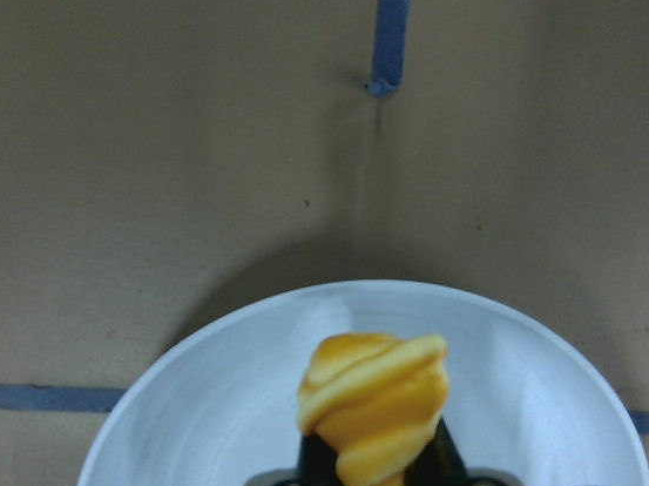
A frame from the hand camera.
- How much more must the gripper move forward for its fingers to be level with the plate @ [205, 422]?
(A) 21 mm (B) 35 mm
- B
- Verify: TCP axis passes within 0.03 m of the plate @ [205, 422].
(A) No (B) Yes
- A
